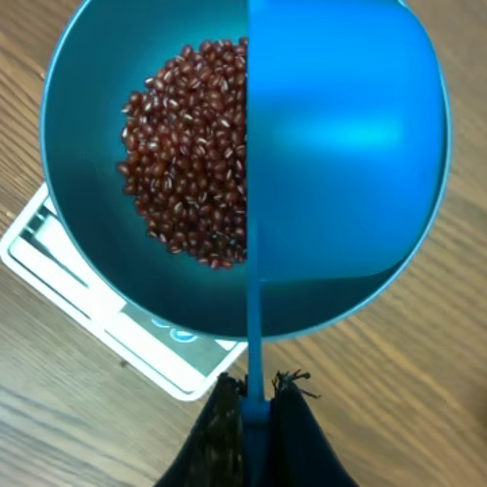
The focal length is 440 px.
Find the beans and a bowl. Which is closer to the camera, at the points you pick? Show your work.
Beans: pixel (184, 149), depth ≈ 21.8 cm
Bowl: pixel (79, 149), depth ≈ 19.4 cm
Comparison: 19.4 < 21.8
Closer to the camera: bowl
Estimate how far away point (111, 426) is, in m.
0.286
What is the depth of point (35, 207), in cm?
25.3
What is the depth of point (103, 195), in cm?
20.8
